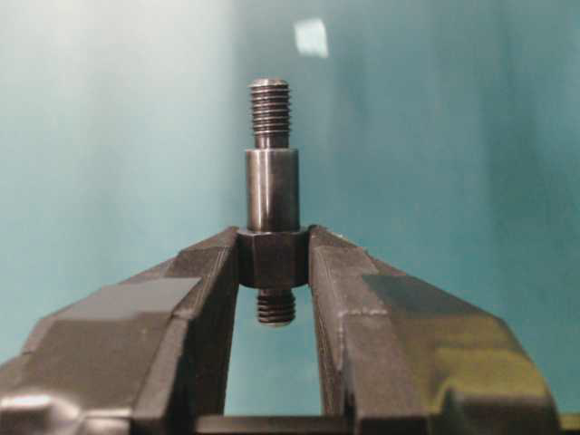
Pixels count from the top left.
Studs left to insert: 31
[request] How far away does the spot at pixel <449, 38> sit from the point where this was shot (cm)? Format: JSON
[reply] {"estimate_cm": 24}
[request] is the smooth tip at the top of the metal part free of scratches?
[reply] The top end of the metal part isn't smooth, it has screw threads.
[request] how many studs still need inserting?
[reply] There are 31 studs left to insert.
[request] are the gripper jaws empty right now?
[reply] No, they're gripping something.
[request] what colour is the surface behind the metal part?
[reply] teal, blue-green
